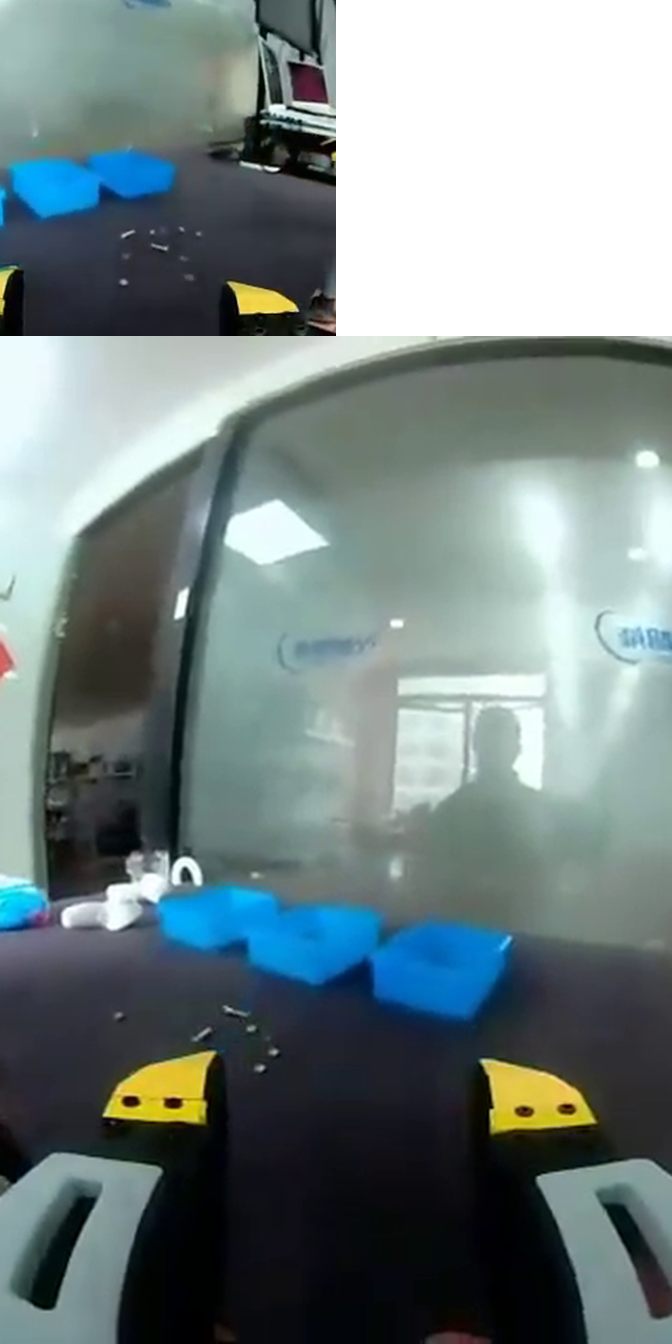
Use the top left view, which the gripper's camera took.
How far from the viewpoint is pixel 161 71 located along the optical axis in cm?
100.9

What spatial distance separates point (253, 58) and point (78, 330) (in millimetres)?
1525

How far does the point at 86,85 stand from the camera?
0.81 metres

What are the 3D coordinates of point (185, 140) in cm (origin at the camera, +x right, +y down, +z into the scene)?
(7.1, -10.9, 118.7)

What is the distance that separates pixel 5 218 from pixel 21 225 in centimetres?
3.8

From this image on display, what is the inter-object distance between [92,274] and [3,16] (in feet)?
2.11

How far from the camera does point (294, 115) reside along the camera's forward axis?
2.973ft

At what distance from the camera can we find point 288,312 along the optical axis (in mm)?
85

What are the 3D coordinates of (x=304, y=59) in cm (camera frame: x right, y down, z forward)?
(75.9, -56.3, 143.5)

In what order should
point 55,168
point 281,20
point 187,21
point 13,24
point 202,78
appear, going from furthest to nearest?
point 202,78
point 187,21
point 281,20
point 13,24
point 55,168

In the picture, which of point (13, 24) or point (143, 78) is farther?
point (143, 78)

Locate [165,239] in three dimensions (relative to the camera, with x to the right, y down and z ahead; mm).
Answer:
(-1, 96, 399)

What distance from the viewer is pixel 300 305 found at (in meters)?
0.27

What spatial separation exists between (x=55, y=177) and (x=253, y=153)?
0.61 meters

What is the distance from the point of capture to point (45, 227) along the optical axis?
39.2 cm

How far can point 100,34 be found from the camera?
80.1cm

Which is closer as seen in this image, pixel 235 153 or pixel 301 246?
pixel 301 246

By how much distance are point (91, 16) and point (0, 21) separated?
0.890 ft

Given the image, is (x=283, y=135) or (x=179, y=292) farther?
(x=283, y=135)

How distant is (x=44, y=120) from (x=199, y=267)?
0.60m

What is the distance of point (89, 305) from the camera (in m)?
0.25

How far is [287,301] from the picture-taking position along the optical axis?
9.2cm

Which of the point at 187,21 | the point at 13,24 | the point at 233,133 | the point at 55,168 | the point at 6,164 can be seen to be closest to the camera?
the point at 55,168
